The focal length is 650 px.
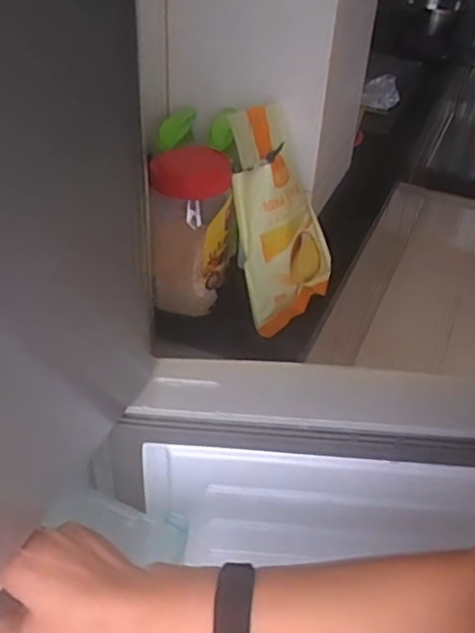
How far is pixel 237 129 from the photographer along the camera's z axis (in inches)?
32.52

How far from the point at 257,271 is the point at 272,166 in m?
0.148

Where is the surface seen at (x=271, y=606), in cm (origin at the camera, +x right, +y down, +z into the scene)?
(2.1, 17.5, 40.4)

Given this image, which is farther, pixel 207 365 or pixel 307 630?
pixel 207 365

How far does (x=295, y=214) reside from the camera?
0.956 meters

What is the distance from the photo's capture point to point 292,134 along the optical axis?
3.147ft

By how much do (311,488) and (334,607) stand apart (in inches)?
6.77

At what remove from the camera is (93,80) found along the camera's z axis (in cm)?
47.7

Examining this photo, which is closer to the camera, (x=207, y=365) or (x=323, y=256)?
(x=207, y=365)

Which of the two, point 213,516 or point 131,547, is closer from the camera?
point 131,547

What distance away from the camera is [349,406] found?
0.540 metres

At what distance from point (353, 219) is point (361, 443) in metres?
1.538

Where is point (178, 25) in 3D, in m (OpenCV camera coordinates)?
(-0.091, -0.451, 0.983)

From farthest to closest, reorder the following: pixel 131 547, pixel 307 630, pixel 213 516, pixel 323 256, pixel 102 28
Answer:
pixel 323 256 → pixel 213 516 → pixel 131 547 → pixel 102 28 → pixel 307 630

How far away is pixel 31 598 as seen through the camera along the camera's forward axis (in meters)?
0.420

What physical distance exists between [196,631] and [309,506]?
197 millimetres

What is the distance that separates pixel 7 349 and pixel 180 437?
0.528 feet

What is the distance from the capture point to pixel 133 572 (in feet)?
1.423

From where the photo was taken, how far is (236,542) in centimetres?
61.5

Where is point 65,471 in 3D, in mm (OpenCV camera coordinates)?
(-141, 126, 542)

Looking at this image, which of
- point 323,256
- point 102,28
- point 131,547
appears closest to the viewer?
point 102,28

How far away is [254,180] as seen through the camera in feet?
2.831

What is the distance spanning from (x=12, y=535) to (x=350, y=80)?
1.042 m
